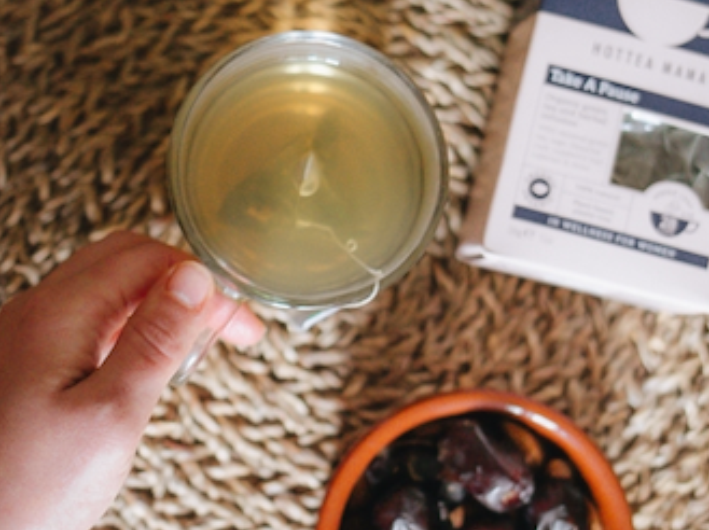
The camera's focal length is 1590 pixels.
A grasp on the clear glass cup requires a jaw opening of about 9 centimetres.
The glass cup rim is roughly 9 centimetres across.
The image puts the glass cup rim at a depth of 50 centimetres.
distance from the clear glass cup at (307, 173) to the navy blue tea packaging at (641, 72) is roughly 11 centimetres
